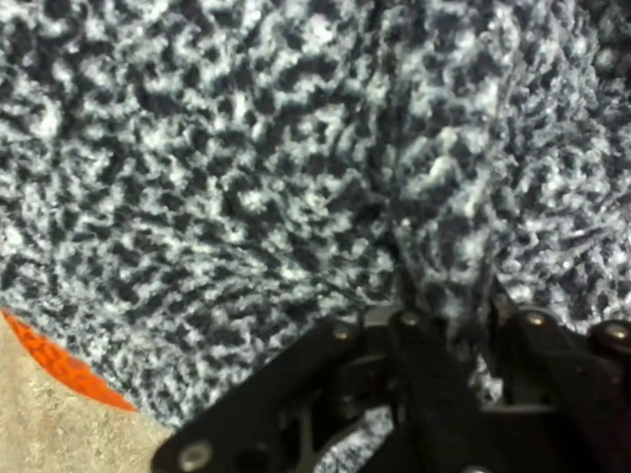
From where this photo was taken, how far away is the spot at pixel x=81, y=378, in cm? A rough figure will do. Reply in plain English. The spot at pixel x=81, y=378 appears at a camera distance of 36 cm.
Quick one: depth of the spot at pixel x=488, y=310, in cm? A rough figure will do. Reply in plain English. In camera coordinates, the spot at pixel x=488, y=310 has a depth of 14 cm.
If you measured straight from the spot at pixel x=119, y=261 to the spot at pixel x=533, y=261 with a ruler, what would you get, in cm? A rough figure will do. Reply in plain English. Going straight from the spot at pixel x=119, y=261 to the spot at pixel x=533, y=261 covers 16 cm.
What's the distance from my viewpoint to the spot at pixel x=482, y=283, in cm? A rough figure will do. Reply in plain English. The camera sees the spot at pixel x=482, y=283 at a depth of 13 cm.
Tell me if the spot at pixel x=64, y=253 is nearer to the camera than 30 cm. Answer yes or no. yes
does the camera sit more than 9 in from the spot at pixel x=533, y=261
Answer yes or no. no
